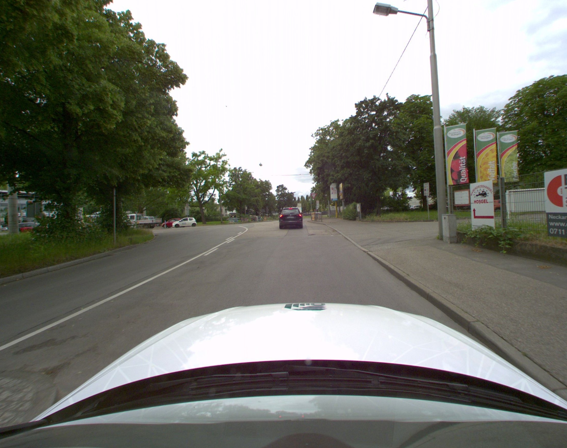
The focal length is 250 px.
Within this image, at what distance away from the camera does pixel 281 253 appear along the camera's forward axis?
876 cm

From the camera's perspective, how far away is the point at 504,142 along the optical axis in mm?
22000

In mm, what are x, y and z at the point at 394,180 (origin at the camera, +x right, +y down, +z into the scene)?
(9712, -3730, 20702)

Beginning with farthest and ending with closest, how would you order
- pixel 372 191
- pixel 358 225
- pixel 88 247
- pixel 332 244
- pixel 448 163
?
pixel 372 191 → pixel 448 163 → pixel 358 225 → pixel 88 247 → pixel 332 244

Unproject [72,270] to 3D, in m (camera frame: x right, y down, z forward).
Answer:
(-6.68, 1.43, 8.56)

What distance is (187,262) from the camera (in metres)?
8.27

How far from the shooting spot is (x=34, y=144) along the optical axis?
11.4 meters

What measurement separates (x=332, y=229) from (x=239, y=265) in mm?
10564

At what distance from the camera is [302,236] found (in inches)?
529

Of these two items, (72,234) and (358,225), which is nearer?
(72,234)

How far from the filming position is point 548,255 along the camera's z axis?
4610 millimetres

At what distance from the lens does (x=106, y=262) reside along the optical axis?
9590 mm

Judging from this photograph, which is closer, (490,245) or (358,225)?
(490,245)

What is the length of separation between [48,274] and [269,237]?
323 inches

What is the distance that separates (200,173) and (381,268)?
4245 cm

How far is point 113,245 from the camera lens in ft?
41.8

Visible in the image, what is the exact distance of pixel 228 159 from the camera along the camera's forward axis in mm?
45089

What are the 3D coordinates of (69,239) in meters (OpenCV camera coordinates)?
(-8.85, 0.60, 11.13)

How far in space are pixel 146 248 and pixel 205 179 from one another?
3490 centimetres

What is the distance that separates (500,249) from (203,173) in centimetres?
4319

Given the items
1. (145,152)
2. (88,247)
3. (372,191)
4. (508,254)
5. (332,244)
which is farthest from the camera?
(372,191)

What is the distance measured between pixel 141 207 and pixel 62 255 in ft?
190

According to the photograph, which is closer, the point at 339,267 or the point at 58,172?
the point at 339,267
